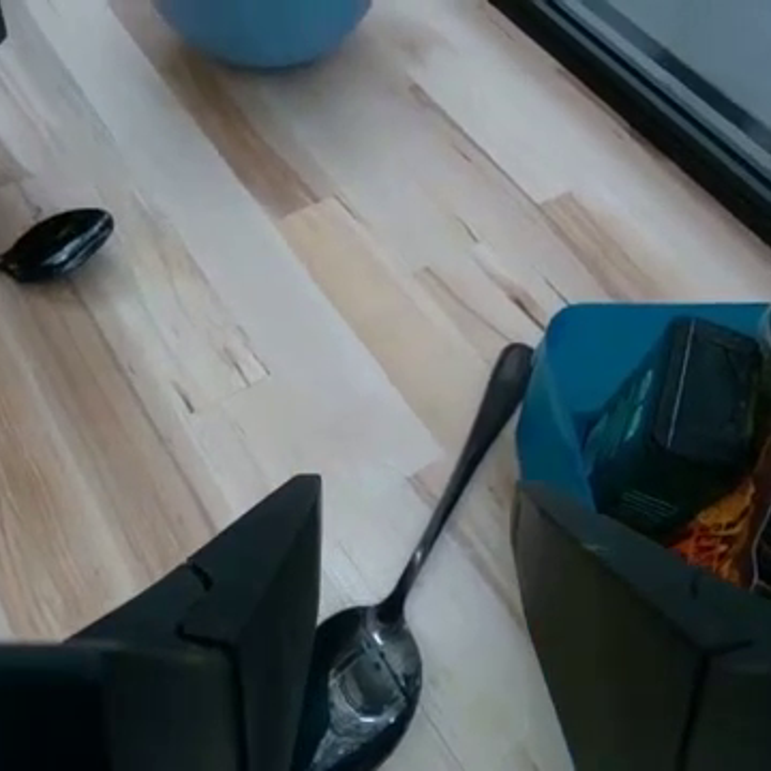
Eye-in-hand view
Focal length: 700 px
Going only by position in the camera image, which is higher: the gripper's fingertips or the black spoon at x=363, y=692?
the gripper's fingertips
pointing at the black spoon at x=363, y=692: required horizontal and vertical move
left 0.3 inches; down 4.4 inches
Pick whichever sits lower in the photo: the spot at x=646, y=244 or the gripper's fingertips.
the gripper's fingertips
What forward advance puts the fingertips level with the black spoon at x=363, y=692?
about 3.1 inches
